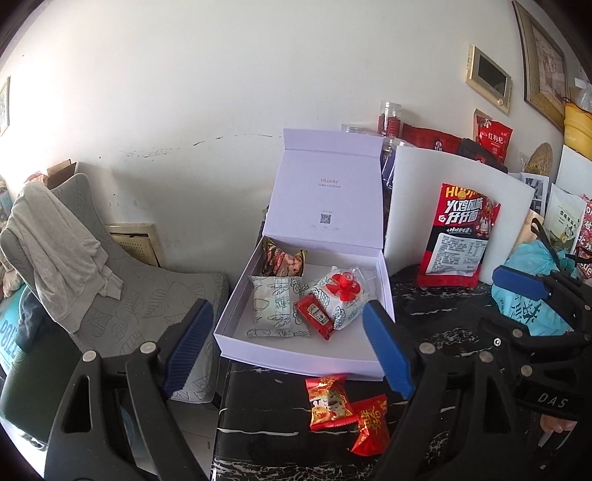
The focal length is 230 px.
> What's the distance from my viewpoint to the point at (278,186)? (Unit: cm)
46.2 cm.
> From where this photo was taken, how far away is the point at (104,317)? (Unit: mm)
504 mm.
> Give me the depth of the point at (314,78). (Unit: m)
0.477 m.
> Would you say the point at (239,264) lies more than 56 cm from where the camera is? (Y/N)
Y.
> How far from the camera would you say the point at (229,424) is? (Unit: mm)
196 mm.
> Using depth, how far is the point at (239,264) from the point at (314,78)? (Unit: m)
0.661 m.
